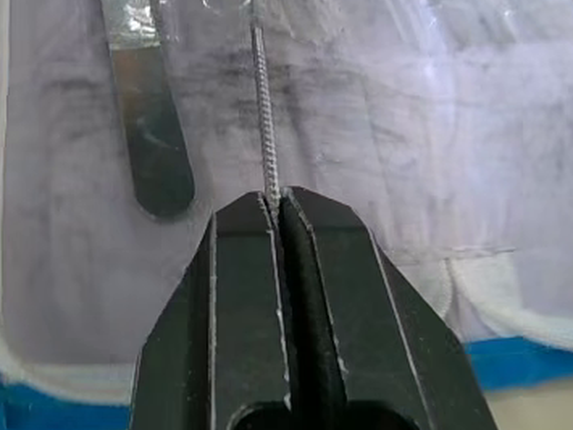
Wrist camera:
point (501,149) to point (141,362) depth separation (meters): 0.07
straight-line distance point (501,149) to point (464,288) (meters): 0.03
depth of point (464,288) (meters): 0.12
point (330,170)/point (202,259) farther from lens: point (330,170)
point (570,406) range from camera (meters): 0.12
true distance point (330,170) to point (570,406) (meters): 0.06
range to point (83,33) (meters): 0.13
